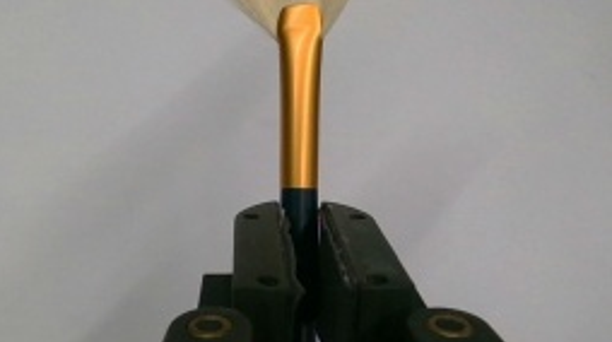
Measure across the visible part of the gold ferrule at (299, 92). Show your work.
Physical span ≈ 3.0 cm
Opposite edges: (299, 6), (299, 186)
Span in the image = 186 − 6 = 180 px
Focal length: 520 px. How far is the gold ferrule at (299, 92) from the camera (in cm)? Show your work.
Distance = focal length × physical span ÷ span in the image = 520 × 3.0 ÷ 180 = 8.7 cm
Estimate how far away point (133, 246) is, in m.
0.173
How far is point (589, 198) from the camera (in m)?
0.196
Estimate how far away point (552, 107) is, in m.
0.210
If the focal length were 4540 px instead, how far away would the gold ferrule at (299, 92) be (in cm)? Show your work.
Distance = focal length × physical span ÷ span in the image = 4540 × 3.0 ÷ 180 = 75.7 cm
